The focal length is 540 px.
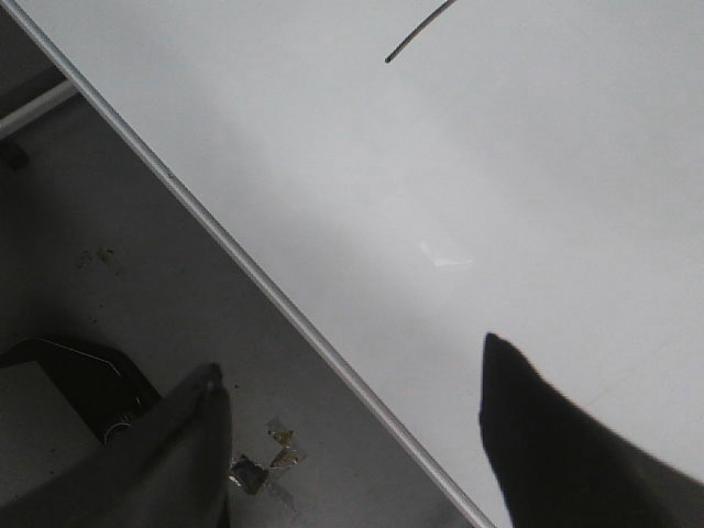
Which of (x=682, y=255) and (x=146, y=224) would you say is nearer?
(x=682, y=255)

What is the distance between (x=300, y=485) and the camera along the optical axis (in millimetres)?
1070

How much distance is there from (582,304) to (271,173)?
0.243 metres

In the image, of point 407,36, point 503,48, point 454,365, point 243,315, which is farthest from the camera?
point 243,315

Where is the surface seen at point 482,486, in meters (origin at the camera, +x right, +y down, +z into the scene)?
(0.102, 0.180, 0.418)

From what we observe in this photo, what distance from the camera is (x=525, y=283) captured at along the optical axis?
1.114 ft

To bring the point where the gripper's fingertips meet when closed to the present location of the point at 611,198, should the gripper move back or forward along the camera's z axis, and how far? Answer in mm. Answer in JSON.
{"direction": "forward", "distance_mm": 177}

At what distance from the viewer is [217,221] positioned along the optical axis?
0.484 meters

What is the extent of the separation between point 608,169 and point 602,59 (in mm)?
56

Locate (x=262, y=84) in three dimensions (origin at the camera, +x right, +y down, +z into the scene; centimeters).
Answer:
(-6.3, -12.2, 39.8)

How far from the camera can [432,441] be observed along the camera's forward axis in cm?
43.1

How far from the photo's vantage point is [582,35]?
27.4 centimetres

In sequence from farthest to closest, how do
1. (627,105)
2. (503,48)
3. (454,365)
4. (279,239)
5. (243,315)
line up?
(243,315) → (279,239) → (454,365) → (503,48) → (627,105)

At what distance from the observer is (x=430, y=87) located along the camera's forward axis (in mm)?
328

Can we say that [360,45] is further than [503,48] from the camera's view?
Yes

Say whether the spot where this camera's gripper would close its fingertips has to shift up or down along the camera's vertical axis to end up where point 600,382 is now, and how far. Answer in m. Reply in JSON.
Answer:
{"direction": "down", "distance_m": 0.048}

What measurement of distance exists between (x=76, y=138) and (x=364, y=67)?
1.074 meters

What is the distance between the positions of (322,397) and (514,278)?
0.840 m

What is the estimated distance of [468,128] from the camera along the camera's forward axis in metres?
0.324

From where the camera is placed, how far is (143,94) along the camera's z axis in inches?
18.65

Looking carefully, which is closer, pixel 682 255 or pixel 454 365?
pixel 682 255

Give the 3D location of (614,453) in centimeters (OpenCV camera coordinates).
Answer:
(3.6, 2.8, 7.5)

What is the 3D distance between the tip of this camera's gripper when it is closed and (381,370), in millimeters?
327

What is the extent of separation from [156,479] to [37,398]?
87.2 cm

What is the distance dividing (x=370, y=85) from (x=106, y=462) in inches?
12.20

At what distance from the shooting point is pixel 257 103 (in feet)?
1.336

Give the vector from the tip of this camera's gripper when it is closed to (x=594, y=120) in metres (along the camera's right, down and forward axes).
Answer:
(0.125, -0.100, 0.168)
